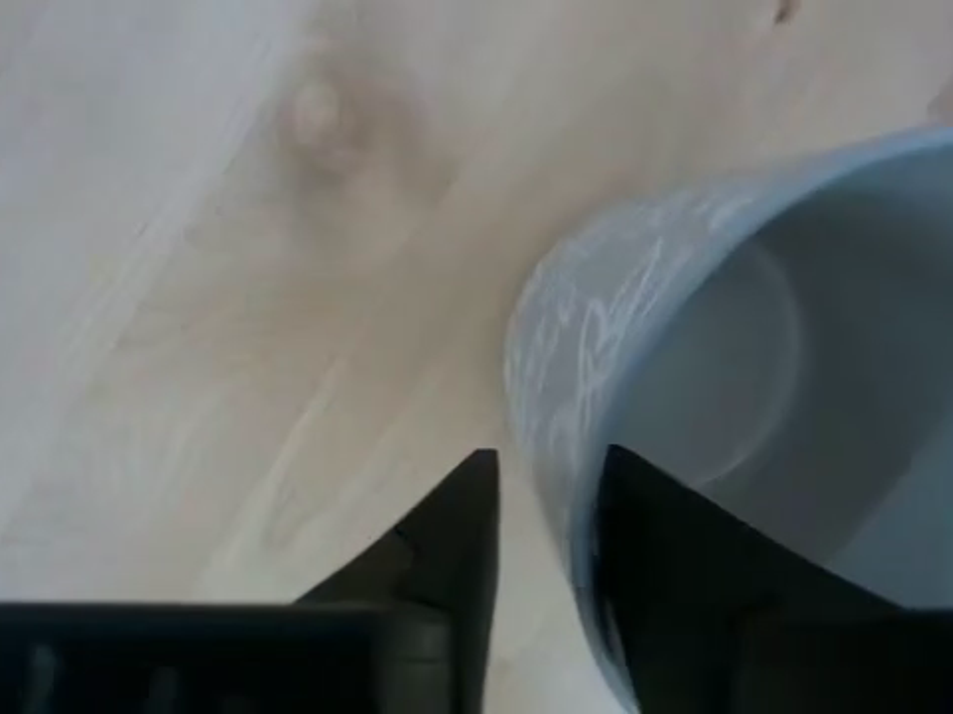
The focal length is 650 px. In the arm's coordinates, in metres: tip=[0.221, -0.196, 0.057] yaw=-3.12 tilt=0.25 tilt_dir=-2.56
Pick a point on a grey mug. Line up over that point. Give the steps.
Grey mug: pixel (824, 377)
Going straight down, the gripper lands at: (459, 383)
Gap right in the picture ≈ 0.089 m
Gap up in the picture ≈ 0.003 m
Picture right, in the arm's axes = (cos(yaw), sin(yaw)) = (cos(-3.12), sin(-3.12)) = (-1.000, -0.022)
Picture up, in the arm's axes = (-sin(yaw), cos(yaw)) = (0.022, -1.000)
Move = gap right * picture right + gap up * picture up = 0.089 * (-1.000, -0.022) + 0.003 * (0.022, -1.000) = (-0.089, -0.005) m
Target = tip + move = (0.221, -0.196) + (-0.089, -0.005) = (0.132, -0.201) m
Distance to move = sqrt((-0.089)^2 + (-0.005)^2) = 0.089 m
Lined up already (within 0.02 m)? 0.089 >= 0.02, so no
